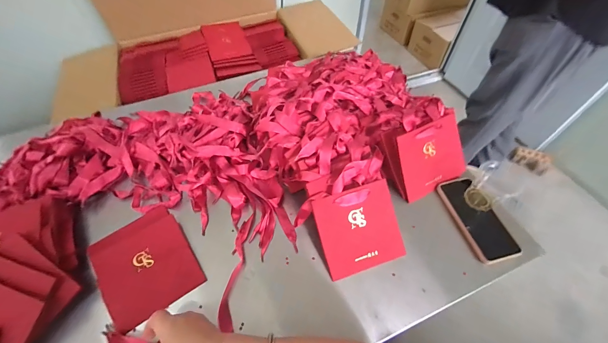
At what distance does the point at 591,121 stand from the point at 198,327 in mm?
1893

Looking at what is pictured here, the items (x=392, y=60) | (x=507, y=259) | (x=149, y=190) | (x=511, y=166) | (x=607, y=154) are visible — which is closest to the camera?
(x=507, y=259)

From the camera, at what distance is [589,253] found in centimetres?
131.8

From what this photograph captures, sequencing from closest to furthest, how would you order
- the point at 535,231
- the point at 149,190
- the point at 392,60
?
the point at 149,190 < the point at 535,231 < the point at 392,60

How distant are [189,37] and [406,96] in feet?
2.579

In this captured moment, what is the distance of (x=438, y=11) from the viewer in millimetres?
1984

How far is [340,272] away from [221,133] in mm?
370

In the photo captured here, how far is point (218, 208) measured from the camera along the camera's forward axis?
1.762 feet

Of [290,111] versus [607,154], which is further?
[607,154]

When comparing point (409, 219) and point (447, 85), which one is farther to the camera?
point (447, 85)

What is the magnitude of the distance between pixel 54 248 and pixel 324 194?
44.5 centimetres

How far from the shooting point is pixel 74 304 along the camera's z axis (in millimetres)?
431

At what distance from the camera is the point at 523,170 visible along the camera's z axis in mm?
1561

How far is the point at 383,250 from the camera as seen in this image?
47.4 cm

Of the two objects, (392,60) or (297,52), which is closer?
(297,52)

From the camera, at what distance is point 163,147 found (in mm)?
576

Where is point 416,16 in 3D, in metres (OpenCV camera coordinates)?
(0.865, -1.190, 2.093)

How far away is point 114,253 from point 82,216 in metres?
0.133

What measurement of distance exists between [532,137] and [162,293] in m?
1.939

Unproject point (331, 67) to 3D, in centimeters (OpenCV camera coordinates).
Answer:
(6.9, -26.3, 68.7)

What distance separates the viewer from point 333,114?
51.8 cm

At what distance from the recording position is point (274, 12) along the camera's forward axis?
1064 mm

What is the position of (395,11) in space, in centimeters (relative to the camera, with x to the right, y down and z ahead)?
(75.5, -132.0, 223.6)
